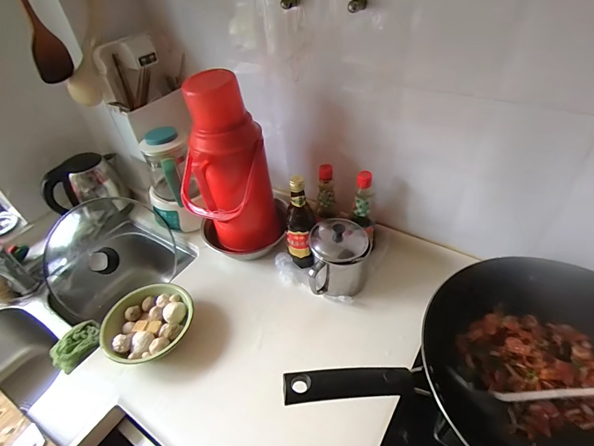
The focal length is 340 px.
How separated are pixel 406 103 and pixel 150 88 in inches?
23.64

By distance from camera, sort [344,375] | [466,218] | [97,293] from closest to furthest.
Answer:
[344,375]
[466,218]
[97,293]

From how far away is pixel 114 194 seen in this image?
3.296 feet

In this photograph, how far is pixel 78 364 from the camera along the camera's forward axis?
2.278 feet

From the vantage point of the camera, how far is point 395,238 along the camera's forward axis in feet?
2.724

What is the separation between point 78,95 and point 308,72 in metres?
0.529

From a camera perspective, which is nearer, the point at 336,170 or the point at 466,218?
the point at 466,218

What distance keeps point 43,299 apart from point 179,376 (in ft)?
1.753

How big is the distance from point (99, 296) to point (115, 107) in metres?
0.551

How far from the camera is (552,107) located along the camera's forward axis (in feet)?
1.714

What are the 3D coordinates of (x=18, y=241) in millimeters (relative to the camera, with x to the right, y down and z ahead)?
(-781, 53, 953)

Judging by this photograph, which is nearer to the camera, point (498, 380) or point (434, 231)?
point (498, 380)

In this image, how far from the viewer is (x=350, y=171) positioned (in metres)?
0.820

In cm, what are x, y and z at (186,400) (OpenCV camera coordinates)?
(-20.0, 32.2, 61.8)

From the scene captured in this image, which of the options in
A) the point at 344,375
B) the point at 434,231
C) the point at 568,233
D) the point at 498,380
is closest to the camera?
the point at 344,375

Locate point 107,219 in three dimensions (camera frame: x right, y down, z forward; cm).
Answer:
(-56.3, -1.2, 101.0)

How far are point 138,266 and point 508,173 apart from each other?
3.161ft

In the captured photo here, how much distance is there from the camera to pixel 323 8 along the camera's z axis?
2.131ft

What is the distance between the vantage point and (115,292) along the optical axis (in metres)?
1.041

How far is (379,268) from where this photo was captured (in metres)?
0.798

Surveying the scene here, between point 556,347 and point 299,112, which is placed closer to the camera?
point 556,347

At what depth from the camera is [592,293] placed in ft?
1.748

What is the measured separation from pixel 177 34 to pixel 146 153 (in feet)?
1.107
